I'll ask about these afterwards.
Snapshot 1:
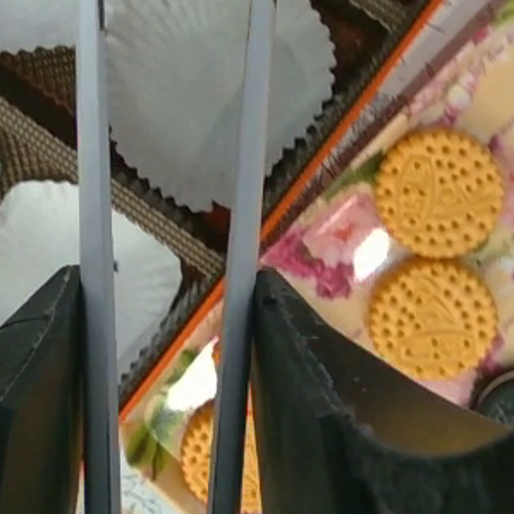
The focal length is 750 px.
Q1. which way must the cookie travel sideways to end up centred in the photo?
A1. Left.

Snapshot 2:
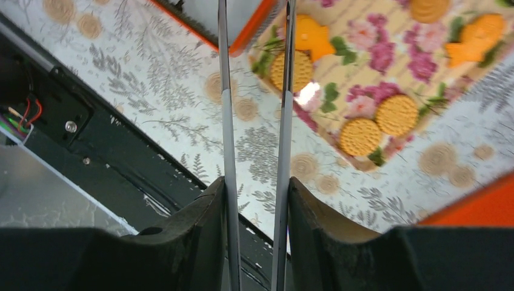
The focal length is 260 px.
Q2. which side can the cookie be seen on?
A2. Right.

